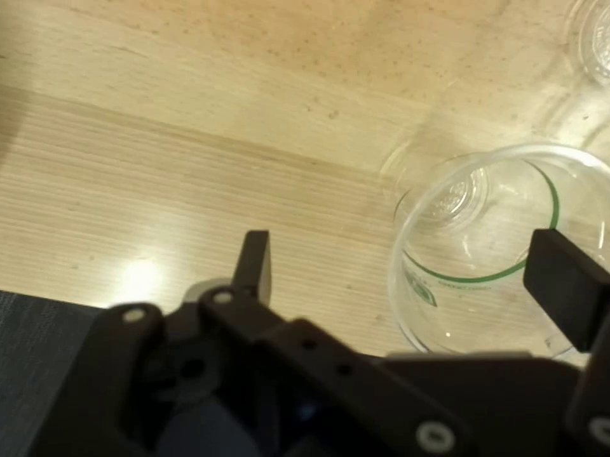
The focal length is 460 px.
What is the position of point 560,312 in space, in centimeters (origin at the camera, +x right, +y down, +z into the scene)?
(8.0, 2.6, 14.1)

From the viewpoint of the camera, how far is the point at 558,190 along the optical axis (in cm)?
26.9

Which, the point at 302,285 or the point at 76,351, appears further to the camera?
the point at 76,351

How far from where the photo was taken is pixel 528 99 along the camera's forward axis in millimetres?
248

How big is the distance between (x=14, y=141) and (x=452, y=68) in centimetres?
23.6

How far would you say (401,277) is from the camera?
0.950 feet

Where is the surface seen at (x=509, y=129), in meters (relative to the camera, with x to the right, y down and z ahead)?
(0.114, -0.056, 0.254)

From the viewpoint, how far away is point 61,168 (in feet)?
0.855

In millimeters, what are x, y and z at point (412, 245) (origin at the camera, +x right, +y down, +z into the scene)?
(66, 10, 281)

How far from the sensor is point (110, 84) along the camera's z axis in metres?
0.244

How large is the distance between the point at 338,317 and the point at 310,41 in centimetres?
16.7

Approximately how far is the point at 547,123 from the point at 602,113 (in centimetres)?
3.1

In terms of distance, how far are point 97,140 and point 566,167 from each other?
0.264m

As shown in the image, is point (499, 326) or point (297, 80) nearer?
point (297, 80)

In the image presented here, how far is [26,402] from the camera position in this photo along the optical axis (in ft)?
4.757

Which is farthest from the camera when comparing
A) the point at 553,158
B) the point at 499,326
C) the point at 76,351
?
the point at 76,351

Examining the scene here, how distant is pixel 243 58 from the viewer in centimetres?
23.9

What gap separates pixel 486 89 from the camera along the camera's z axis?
0.806ft

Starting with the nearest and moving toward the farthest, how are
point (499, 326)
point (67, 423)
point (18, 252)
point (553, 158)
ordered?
point (67, 423)
point (553, 158)
point (18, 252)
point (499, 326)

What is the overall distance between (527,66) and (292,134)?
0.429 ft

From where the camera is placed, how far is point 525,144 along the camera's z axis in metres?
0.257

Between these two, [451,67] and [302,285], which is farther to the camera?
[302,285]

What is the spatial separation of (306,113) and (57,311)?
131.2 centimetres
